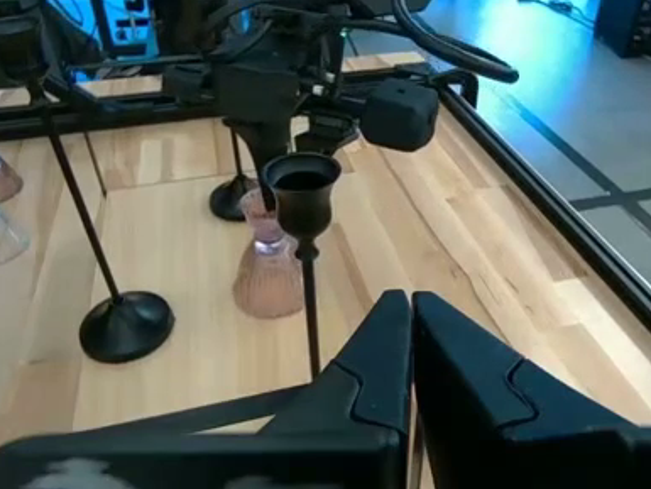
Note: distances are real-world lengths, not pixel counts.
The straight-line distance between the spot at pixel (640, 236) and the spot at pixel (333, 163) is 88.3 inches.
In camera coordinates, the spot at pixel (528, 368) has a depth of 2.9 inches.
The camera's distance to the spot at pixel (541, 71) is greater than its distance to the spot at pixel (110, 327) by 115.6 inches.
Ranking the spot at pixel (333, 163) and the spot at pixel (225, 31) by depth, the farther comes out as the spot at pixel (225, 31).
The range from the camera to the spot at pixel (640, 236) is 82.5 inches.
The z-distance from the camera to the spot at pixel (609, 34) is 140.4 inches.
